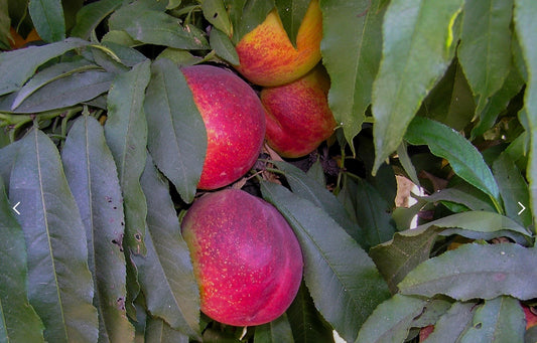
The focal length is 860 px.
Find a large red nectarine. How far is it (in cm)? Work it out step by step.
Position in the image: (242, 258)
Edges: (216, 192), (267, 322)
Size in pixels = sqrt((267 - 216)^2 + (322 - 192)^2) = 140 px
Physical size: about 7.6 cm
Depth = focal length * physical size / size in pixels = 860 * 7.6 / 140 = 46.7 cm
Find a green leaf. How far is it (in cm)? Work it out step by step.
Position in the image: (129, 147)
Edges: (127, 72), (133, 251)
Size in pixels = sqrt((133 - 127)^2 + (251 - 72)^2) = 179 px
Physical size: about 9.3 cm
Depth = focal length * physical size / size in pixels = 860 * 9.3 / 179 = 44.7 cm
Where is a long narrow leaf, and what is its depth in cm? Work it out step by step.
Position in the image: (331, 263)
Edges: (269, 182), (364, 319)
Size in pixels = sqrt((364 - 269)^2 + (319 - 182)^2) = 167 px
Physical size: about 9.3 cm
Depth = focal length * physical size / size in pixels = 860 * 9.3 / 167 = 47.9 cm
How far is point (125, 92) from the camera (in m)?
0.451
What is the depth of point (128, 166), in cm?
44.3
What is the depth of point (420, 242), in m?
0.463
